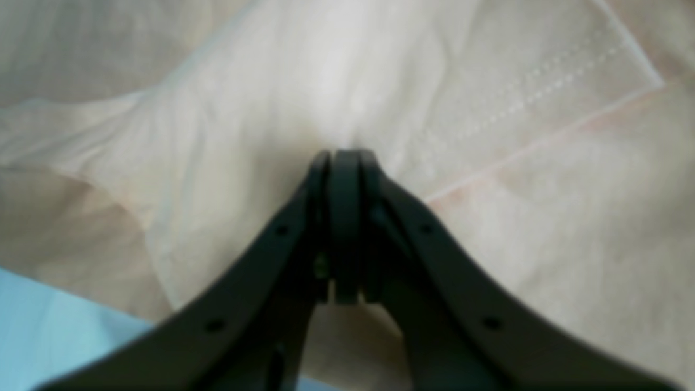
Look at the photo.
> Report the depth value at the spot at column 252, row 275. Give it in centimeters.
7.1
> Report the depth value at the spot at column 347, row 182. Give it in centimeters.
9.5
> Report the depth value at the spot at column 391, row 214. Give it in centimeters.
9.1
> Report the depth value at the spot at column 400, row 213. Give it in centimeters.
8.8
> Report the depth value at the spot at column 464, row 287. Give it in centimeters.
6.6
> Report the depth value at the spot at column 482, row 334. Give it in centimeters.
5.6
